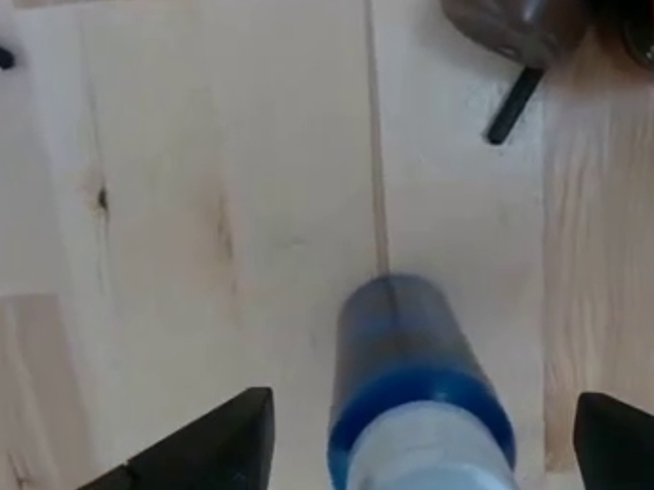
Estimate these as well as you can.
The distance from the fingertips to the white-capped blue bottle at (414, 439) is 2.0 centimeters.
